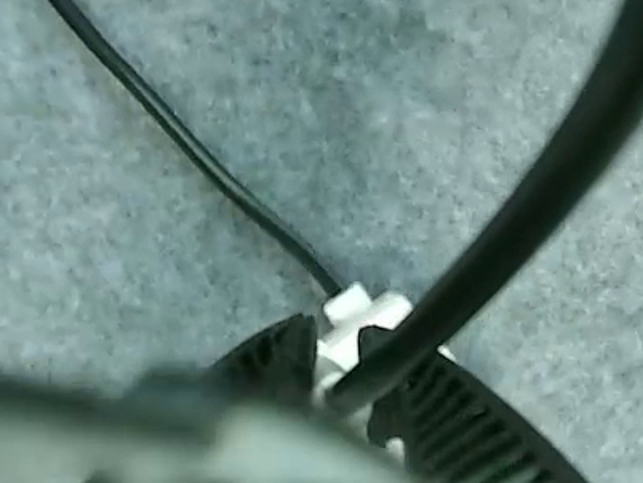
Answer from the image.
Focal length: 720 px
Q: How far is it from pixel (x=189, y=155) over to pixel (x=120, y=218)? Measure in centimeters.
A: 2.5 cm
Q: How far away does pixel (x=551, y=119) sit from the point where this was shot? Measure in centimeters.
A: 20.0 cm
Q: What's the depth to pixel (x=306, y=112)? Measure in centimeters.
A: 20.0 cm
